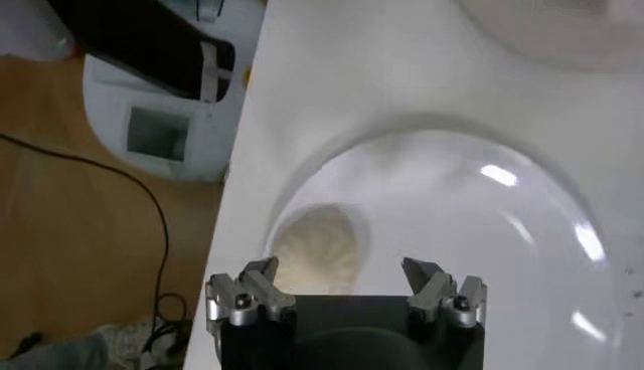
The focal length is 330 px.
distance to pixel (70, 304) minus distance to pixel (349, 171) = 779 mm
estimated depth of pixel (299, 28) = 345 mm
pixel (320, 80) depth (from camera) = 338 mm
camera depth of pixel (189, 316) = 1063 mm
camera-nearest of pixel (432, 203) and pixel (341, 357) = pixel (341, 357)
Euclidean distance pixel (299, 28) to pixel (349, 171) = 164 mm
